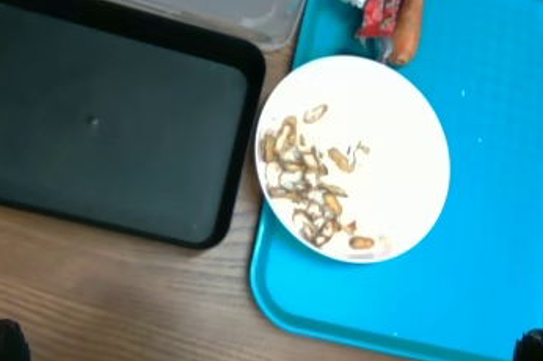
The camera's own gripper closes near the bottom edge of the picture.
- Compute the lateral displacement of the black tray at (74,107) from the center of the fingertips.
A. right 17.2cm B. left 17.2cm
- B.
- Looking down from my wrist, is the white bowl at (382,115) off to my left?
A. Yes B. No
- B.
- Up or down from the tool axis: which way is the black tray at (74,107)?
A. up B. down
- B.
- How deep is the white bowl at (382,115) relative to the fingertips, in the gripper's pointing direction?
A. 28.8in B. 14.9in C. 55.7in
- B.
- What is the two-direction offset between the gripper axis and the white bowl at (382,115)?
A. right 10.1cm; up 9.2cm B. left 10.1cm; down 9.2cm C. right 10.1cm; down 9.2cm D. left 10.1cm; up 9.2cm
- C.
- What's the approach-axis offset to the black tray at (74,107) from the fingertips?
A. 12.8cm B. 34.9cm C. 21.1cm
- B.
